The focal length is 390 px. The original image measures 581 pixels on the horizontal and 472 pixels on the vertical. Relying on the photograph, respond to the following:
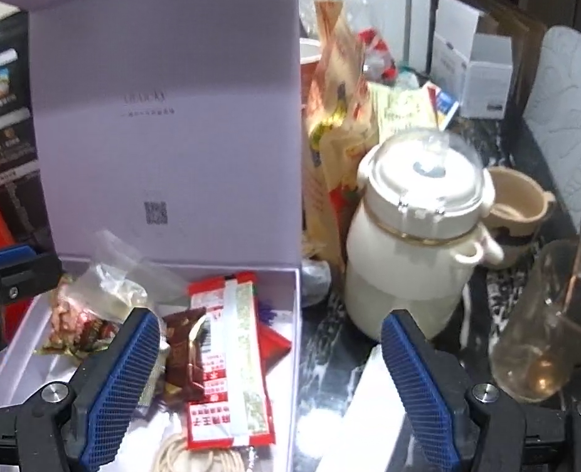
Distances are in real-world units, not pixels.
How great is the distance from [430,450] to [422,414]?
0.42 inches

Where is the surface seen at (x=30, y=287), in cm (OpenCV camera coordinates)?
(-11.5, 2.5, 14.4)

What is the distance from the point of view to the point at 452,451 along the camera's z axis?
68 mm

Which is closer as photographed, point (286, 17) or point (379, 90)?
point (286, 17)

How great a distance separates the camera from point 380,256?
9.64 inches

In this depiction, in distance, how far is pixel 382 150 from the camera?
24.7 centimetres

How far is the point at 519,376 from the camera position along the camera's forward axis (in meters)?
0.245

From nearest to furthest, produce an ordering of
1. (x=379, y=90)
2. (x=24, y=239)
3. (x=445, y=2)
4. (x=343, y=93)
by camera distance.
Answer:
(x=343, y=93) → (x=24, y=239) → (x=379, y=90) → (x=445, y=2)

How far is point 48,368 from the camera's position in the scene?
279 mm

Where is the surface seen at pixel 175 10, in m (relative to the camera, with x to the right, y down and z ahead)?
(-0.079, -0.155, 0.226)

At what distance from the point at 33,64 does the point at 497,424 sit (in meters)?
0.357

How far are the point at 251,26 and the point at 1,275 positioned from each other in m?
0.211

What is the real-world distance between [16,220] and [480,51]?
68.0cm

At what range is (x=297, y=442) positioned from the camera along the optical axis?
0.250 m

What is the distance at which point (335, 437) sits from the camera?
0.234 metres

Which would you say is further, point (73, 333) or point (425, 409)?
point (73, 333)

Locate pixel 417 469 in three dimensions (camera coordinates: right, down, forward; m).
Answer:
(0.091, 0.167, 0.228)

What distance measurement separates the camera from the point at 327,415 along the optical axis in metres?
0.264

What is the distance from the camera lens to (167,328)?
0.890ft

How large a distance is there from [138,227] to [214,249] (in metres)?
0.064

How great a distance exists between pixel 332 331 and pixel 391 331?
0.701 feet

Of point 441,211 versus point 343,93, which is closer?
point 441,211

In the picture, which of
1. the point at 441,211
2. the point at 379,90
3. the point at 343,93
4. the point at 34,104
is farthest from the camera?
the point at 379,90
